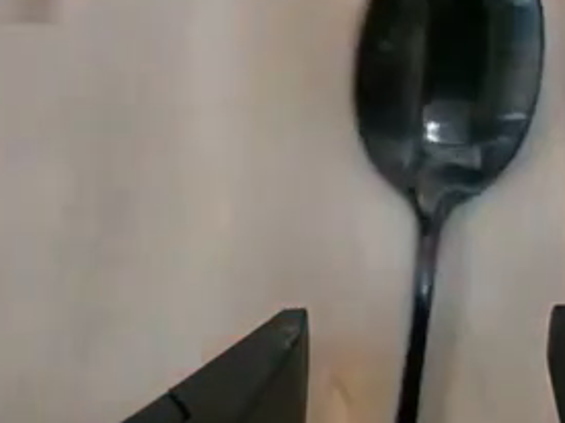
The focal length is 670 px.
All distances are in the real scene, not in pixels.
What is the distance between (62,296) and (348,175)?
0.075 meters

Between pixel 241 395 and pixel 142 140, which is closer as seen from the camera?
pixel 241 395

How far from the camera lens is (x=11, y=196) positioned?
17.4cm

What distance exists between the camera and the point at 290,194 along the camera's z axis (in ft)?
0.543

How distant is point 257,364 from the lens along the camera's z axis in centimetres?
8.3

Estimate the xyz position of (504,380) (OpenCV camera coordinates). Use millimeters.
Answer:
(52, 40, 151)

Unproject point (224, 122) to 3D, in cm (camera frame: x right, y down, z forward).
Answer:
(-1.4, -2.2, 17.1)

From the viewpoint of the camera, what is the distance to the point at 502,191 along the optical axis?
0.159 metres

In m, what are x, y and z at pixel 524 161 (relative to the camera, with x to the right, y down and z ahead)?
(0.060, -0.013, 0.160)

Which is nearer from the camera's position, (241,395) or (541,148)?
(241,395)

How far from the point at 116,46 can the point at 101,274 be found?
0.059 meters

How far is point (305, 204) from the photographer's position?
165mm

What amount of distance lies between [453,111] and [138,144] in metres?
0.078

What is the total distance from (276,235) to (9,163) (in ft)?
0.228

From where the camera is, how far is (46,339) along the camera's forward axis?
0.166 metres

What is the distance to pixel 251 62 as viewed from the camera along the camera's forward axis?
173 millimetres

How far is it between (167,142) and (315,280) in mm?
51

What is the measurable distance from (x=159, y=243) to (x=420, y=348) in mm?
68

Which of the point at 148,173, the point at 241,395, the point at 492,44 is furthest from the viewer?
the point at 148,173

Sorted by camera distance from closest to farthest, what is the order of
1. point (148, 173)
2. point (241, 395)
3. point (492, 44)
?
point (241, 395), point (492, 44), point (148, 173)

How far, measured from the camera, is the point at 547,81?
163 mm

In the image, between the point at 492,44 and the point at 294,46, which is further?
the point at 294,46

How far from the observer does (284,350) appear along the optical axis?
88 mm
